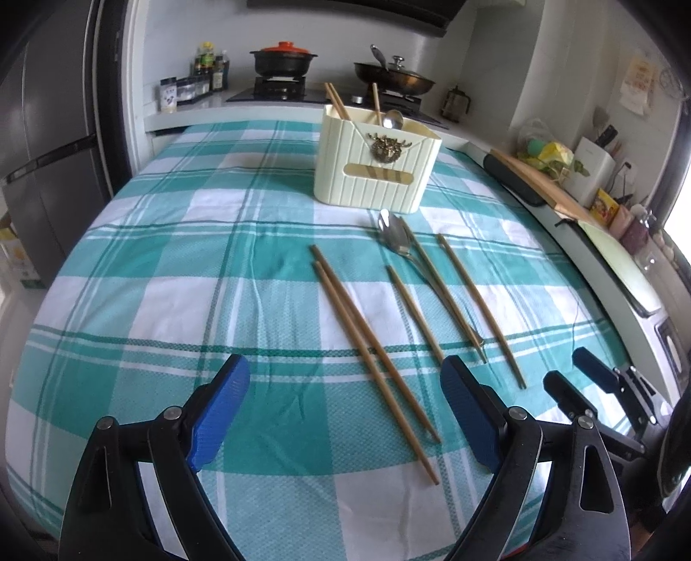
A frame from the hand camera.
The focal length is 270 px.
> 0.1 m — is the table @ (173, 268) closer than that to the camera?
no
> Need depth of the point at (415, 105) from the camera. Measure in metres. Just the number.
0.829
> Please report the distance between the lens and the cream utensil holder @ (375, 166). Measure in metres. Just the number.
0.327
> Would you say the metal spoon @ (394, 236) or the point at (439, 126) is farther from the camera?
point at (439, 126)
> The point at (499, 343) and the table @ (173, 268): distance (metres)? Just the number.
0.357
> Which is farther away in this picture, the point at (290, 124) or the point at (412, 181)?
point at (290, 124)
